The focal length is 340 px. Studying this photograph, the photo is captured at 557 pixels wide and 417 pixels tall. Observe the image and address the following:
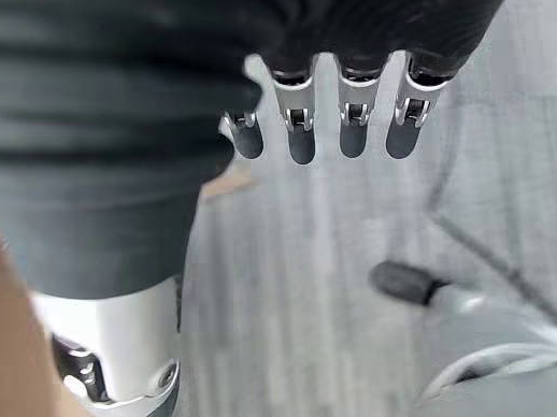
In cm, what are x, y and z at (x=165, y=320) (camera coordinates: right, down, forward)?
(-1.9, 1.9, 5.8)

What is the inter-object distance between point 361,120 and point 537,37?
0.558m

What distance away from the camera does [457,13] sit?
0.238 feet

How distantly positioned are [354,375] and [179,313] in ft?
2.017

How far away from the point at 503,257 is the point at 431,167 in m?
0.181

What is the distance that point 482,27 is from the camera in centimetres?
8.3

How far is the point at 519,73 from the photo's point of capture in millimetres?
540

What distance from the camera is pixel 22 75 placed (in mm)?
38

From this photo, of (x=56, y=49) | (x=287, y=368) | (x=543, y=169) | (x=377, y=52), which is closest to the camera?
(x=56, y=49)

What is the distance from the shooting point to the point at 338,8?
0.068 meters

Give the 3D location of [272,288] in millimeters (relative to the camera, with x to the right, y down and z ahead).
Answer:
(-10, 155, 650)

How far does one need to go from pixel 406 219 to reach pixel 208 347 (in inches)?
18.36

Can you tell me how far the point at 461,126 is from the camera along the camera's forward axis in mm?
561

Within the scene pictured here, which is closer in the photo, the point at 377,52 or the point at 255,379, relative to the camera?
the point at 377,52

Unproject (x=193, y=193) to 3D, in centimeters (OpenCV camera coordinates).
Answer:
(-1.4, -0.2, 5.8)

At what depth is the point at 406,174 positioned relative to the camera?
0.583m

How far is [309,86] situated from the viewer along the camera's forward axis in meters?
0.134

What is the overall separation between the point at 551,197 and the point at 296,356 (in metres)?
0.496

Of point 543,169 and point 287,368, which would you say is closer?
point 543,169

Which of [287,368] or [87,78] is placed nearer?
[87,78]

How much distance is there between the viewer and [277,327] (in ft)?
2.106

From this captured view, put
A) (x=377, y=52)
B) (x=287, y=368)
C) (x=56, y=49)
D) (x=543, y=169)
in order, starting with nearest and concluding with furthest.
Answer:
(x=56, y=49) → (x=377, y=52) → (x=543, y=169) → (x=287, y=368)
